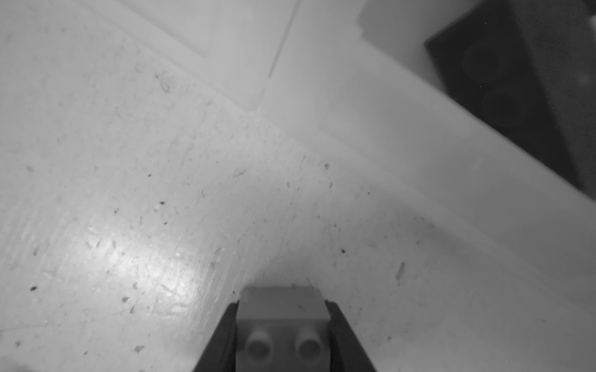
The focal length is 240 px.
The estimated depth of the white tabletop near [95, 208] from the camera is 0.09 m.
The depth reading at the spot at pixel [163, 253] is 0.09 m.
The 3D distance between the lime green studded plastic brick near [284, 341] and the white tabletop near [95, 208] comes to 0.08 m.
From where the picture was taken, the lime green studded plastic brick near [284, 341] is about 0.08 m away.
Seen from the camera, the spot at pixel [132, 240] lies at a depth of 0.09 m.
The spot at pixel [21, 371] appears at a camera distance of 0.09 m.
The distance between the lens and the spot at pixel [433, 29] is 0.10 m.
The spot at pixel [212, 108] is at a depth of 0.09 m.
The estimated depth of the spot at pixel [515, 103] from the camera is 0.08 m.
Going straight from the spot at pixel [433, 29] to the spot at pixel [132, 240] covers 0.14 m.
